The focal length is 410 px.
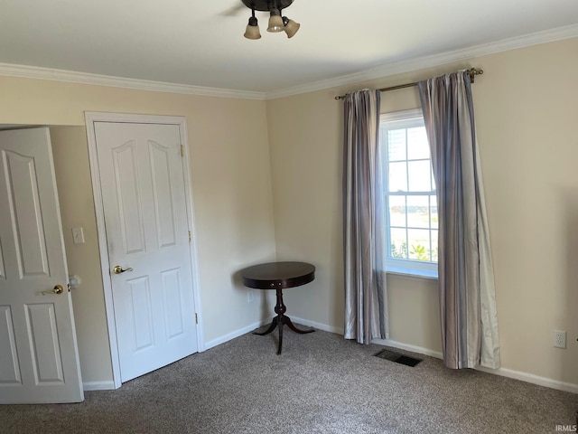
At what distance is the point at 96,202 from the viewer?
314cm

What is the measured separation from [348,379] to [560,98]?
244 centimetres

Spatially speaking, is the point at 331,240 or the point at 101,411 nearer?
the point at 101,411

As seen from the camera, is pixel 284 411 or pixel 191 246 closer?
pixel 284 411

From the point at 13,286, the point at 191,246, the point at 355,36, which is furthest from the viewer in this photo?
the point at 191,246

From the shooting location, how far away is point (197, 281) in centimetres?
382

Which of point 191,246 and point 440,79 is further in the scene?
point 191,246

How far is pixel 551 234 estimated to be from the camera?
9.08ft

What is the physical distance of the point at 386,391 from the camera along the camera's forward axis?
9.73 ft

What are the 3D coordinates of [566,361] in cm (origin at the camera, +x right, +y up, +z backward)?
(188, -97, -279)

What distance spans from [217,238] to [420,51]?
2358 millimetres

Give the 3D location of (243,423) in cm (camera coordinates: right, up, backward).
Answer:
(-30, -134, -268)

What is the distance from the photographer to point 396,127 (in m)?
3.49

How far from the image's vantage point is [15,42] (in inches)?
89.7

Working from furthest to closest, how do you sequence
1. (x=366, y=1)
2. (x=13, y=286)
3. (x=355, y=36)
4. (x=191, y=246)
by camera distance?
1. (x=191, y=246)
2. (x=13, y=286)
3. (x=355, y=36)
4. (x=366, y=1)

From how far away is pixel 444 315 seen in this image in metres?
3.13

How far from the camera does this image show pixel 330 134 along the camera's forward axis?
151 inches

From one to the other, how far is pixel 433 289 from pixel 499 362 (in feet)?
2.25

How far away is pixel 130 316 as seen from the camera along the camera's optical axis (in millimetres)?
3373

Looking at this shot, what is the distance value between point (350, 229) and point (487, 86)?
1.51 meters

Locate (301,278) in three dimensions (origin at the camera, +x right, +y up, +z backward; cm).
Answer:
(11, -55, -371)

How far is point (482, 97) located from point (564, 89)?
1.59 feet

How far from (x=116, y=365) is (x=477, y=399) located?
268 centimetres
